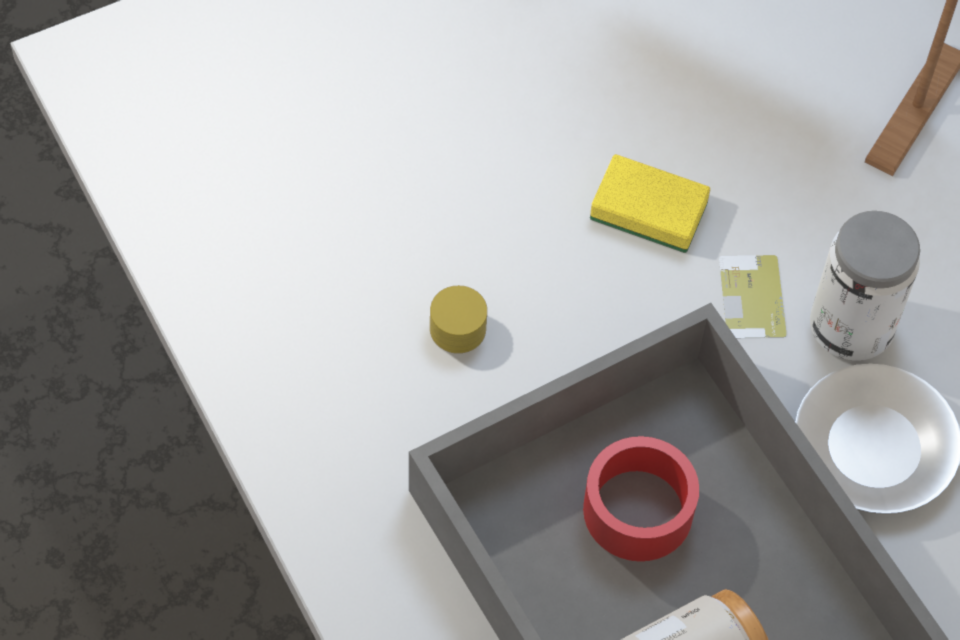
> Measure the spot at pixel column 721, row 398 to the card @ column 752, row 296, straight line. [meters] Round it. Tell me briefly.
Roughly 0.1 meters.
> Tell me how far into the scene the sponge @ column 650, row 203 sits, measured from the camera. [meters] Round it. Tell me briefly.
It's 2.2 meters away.
> Determine the distance from the sponge @ column 650, row 203 to the plate @ column 882, row 436. [meters] Round it. Tell me briefly.
That's roughly 0.3 meters.
> Distance, the jar @ column 865, row 285 to the spot at pixel column 553, row 449, in meters? Round it. Tell me briefly.
Looks like 0.3 meters.
